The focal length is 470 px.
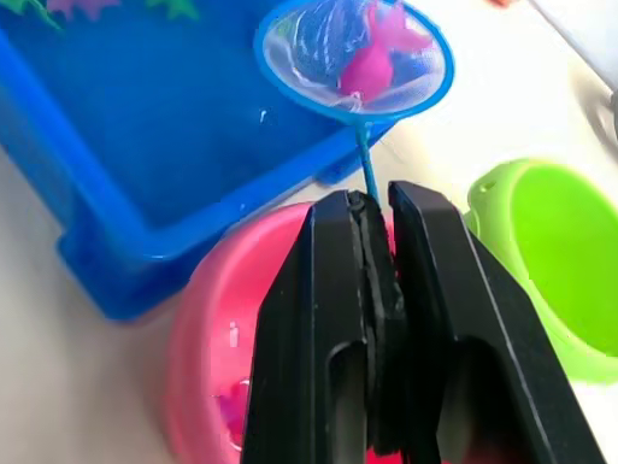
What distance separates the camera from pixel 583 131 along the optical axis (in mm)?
524

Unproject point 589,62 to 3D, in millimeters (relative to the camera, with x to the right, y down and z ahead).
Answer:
(369, -223, 593)

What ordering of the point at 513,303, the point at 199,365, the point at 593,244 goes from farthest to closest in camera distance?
the point at 593,244
the point at 199,365
the point at 513,303

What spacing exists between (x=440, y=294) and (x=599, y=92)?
68.2 centimetres

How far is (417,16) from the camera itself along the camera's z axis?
0.19 m

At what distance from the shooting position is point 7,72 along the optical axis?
171 mm

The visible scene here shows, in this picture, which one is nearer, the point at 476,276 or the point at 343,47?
the point at 476,276

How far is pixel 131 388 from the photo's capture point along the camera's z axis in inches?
8.09

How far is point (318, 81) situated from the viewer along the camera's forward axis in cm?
17.7

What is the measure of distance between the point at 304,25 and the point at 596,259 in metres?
0.22

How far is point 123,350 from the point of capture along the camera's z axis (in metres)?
0.21

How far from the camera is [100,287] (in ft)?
0.70

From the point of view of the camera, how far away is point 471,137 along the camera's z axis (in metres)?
0.40

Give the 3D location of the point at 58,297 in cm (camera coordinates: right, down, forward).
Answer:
(-10.7, 2.8, 21.0)

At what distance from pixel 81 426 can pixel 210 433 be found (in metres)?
0.07

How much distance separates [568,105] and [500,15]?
141mm

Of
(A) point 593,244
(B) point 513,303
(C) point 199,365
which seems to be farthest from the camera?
(A) point 593,244

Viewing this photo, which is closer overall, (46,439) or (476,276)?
(476,276)

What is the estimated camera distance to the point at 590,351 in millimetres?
220

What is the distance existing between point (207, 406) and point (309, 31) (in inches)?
5.58

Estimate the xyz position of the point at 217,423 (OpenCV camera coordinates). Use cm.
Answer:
(-3.0, 6.3, 15.9)

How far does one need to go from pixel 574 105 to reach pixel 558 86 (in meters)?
0.03
